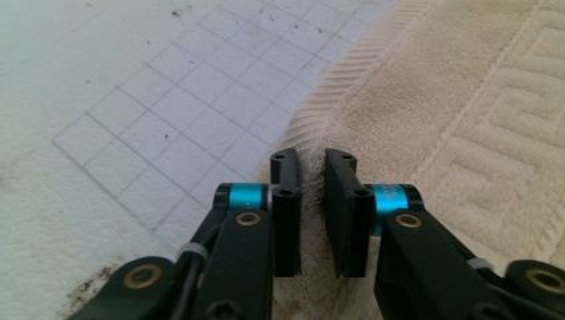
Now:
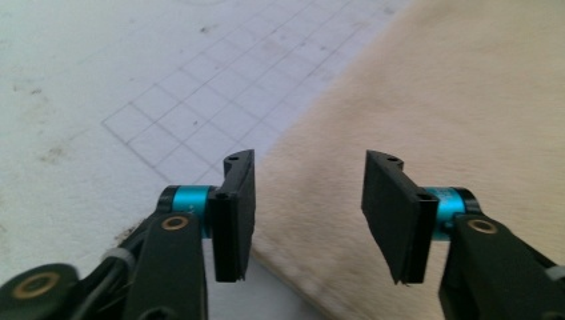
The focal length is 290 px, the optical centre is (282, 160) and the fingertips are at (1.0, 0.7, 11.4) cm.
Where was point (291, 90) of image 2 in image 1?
[282, 87]
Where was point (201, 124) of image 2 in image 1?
[174, 138]
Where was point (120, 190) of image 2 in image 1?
[75, 229]
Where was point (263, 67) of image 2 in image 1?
[248, 58]
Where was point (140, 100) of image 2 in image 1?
[99, 109]
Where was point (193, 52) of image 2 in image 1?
[163, 43]
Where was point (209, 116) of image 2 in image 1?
[183, 127]
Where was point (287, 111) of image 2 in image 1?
[278, 115]
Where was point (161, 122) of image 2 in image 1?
[125, 136]
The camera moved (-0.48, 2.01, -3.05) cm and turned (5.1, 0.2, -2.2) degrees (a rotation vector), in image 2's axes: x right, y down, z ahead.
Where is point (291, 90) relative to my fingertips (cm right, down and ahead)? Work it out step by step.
Match in image 1: (282, 87)
Lens distortion: small
Corrected for the turn = (282, 87) rotated by (-5.1, -0.2, 2.2) degrees = (283, 114)
Parallax in y = 114 − 90 = 24 px
Pixels from centre = 114 − 160 = -46 px
Depth = (focal length × move down − pixels from centre × move ahead) ÷ parallax = (290 × 2.01 − (-46) × (-3.05)) ÷ 24 = (582.9 − 140.3) ÷ 24 = 442.6 ÷ 24 = 18.4 cm
Right of the camera = (x − centre x) × depth ÷ focal length = (291 − 282) × 18.4 ÷ 290 = 0.6 cm
Down from the camera = (y − centre y) × depth ÷ focal length = (90 − 160) × 18.4 ÷ 290 = -4.4 cm
From the fingertips = (right, down, depth) − fingertips = (0.6, -4.4, 18.4) − (1.0, 0.7, 11.4) = (-0.4, -5.1, 7.0) cm
If I closed now, would that point be between the fingertips? no
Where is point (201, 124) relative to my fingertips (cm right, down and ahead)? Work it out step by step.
Match in image 1: (174, 138)
Lens distortion: small
Corrected for the turn = (174, 138) rotated by (-5.1, -0.2, 2.2) degrees = (174, 160)
Parallax in y = 160 − 124 = 36 px
Pixels from centre = 160 − 160 = 0 px
Depth = (focal length × move down − pixels from centre × move ahead) ÷ parallax = (290 × 2.01 − 0 × (-3.05)) ÷ 36 = (582.9 − 0) ÷ 36 = 582.9 ÷ 36 = 16.2 cm
Right of the camera = (x − centre x) × depth ÷ focal length = (201 − 282) × 16.2 ÷ 290 = -4.5 cm
Down from the camera = (y − centre y) × depth ÷ focal length = (124 − 160) × 16.2 ÷ 290 = -2.0 cm
From the fingertips = (right, down, depth) − fingertips = (-4.5, -2.0, 16.2) − (1.0, 0.7, 11.4) = (-5.5, -2.7, 4.8) cm
If I closed now, would that point be between the fingertips? no
